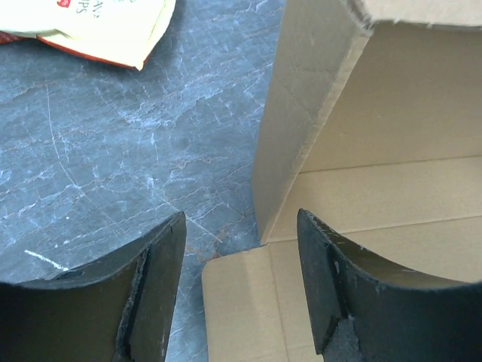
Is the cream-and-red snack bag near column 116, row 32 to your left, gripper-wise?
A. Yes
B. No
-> A.
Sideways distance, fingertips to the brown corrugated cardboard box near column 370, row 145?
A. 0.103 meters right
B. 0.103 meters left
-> A.
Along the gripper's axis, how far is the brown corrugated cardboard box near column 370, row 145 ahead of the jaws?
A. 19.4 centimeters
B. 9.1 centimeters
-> B.
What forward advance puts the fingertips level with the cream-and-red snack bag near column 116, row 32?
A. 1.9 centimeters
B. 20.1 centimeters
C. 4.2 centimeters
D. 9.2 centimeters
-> B.
